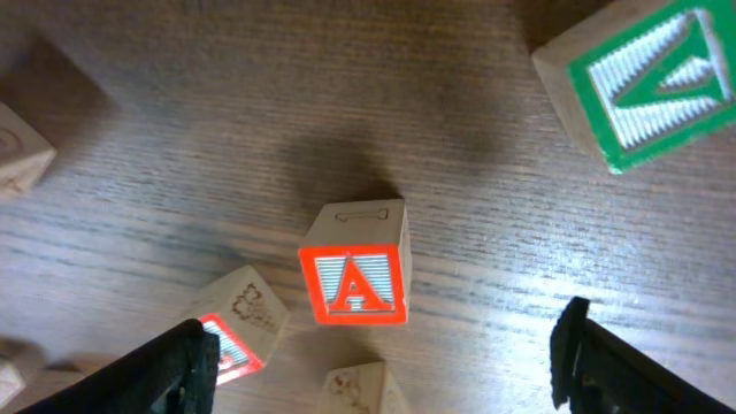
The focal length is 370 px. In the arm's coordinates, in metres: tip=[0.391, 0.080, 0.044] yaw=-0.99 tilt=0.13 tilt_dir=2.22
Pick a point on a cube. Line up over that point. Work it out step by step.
Cube: at (238, 308)
Spot straight below the gripper: (373, 292)
Offset right in the image: about -0.051 m
Offset up in the image: about -0.021 m
Image right, in the arm's axes = (cos(yaw), sin(yaw)) = (cos(-0.99), sin(-0.99)) = (0.549, -0.836)
Image up, in the arm's axes = (-sin(yaw), cos(yaw)) = (0.836, 0.549)
Move = offset right * image right + offset up * image up = -0.051 * (0.549, -0.836) + (-0.021) * (0.836, 0.549) = (-0.046, 0.031) m
Target = tip + move = (0.391, 0.080) + (-0.046, 0.031) = (0.345, 0.111) m
Length of the move = sqrt((-0.046)^2 + 0.031^2) = 0.055 m
Lined up to begin with (within 0.02 m)? 0.055 >= 0.02, so no
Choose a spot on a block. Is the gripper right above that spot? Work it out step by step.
Block: at (357, 246)
Spot straight below the gripper: (373, 292)
Offset right in the image: about -0.004 m
Offset up in the image: about 0.016 m
Image right, in the arm's axes = (cos(yaw), sin(yaw)) = (cos(-0.99), sin(-0.99)) = (0.549, -0.836)
Image up, in the arm's axes = (-sin(yaw), cos(yaw)) = (0.836, 0.549)
Move = offset right * image right + offset up * image up = -0.004 * (0.549, -0.836) + 0.016 * (0.836, 0.549) = (0.011, 0.012) m
Target = tip + move = (0.391, 0.080) + (0.011, 0.012) = (0.402, 0.092) m
Length of the move = sqrt(0.011^2 + 0.012^2) = 0.016 m
Lined up (within 0.02 m)? 0.016 < 0.02, so yes
